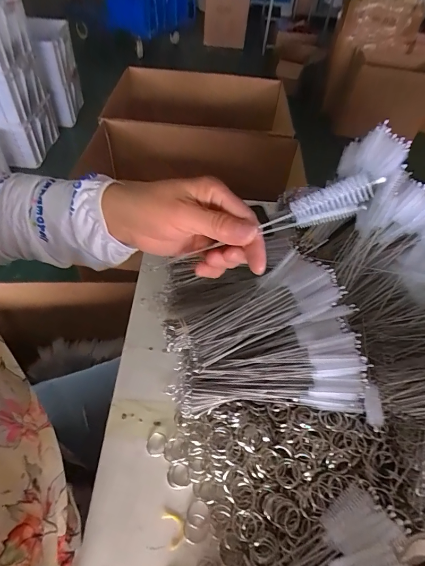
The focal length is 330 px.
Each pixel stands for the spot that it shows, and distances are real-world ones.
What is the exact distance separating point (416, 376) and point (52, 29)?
87.24 inches

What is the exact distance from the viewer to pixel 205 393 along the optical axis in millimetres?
385

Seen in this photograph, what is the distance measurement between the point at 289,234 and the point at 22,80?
1.633 meters

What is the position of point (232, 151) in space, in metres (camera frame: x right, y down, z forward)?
(0.067, -0.443, 1.115)

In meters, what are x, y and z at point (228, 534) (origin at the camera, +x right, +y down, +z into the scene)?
(0.016, 0.250, 0.331)

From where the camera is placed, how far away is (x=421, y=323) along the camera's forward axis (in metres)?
0.433

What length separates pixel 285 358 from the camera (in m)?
0.391

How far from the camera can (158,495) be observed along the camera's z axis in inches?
13.94

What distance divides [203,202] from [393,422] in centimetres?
31.3

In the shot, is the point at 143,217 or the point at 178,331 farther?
the point at 178,331

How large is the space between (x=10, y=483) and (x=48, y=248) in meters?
0.205

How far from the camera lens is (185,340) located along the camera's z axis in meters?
0.427

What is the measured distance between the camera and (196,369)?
401mm

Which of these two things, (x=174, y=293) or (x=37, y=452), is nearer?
(x=37, y=452)

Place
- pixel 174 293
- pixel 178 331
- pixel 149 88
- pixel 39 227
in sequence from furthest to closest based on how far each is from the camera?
pixel 149 88 > pixel 174 293 > pixel 178 331 > pixel 39 227

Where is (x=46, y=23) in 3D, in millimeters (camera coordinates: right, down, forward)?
(-833, -1302, 1667)

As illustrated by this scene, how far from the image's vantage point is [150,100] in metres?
1.266

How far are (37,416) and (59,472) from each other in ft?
0.167

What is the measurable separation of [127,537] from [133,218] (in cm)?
31.3

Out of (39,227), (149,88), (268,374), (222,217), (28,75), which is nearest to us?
(222,217)

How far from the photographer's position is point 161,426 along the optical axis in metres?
0.397
